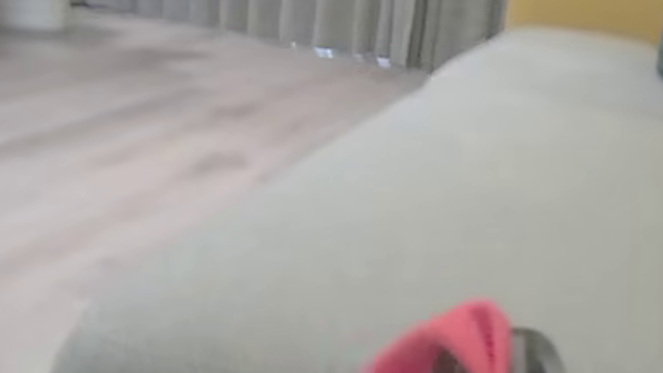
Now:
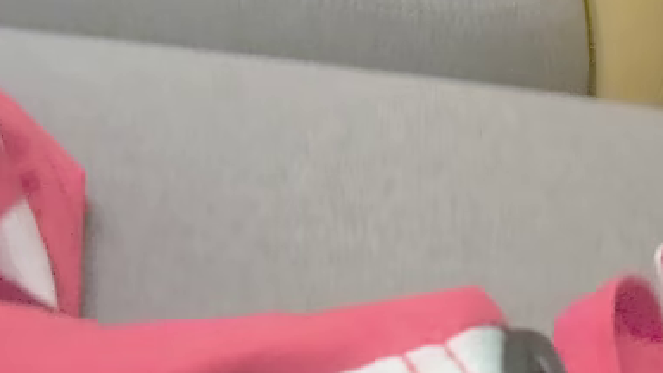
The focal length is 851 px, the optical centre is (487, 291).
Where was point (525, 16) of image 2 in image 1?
out of view
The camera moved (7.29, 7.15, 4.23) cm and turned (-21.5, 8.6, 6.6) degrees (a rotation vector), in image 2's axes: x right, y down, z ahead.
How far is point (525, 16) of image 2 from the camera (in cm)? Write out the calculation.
Match in image 1: out of view, so can't triangulate
Depth by eye ≈ 55.8 cm
